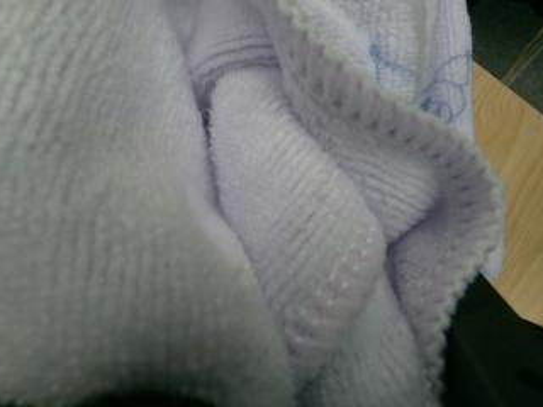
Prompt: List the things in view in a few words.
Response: Pale folded cloth, light wood surface, dark areas

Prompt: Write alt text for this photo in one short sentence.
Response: Close-up of a crumpled, pale ribbed cloth with stitched edges.

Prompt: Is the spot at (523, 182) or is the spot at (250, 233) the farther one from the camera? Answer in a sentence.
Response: The spot at (523, 182) lies farther out.

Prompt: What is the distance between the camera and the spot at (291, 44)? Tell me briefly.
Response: Maybe 2.4 in.

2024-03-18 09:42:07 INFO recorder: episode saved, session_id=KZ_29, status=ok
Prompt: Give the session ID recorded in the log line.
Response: KZ_29

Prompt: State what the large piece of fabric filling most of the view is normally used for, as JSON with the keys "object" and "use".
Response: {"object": "towel or cleaning cloth", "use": "wiping and drying"}

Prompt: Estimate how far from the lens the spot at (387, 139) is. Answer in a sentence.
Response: It's about 2.6 in away.

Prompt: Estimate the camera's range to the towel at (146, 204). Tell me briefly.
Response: About 2.2 in.

